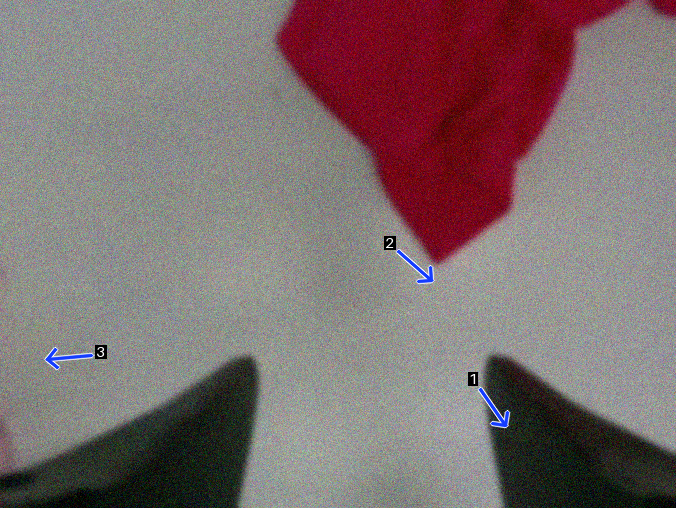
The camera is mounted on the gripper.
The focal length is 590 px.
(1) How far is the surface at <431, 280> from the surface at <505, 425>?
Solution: 31.2 centimetres
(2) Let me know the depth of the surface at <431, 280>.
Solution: 43.4 centimetres
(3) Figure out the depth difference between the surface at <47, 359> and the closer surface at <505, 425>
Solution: 31.1 centimetres
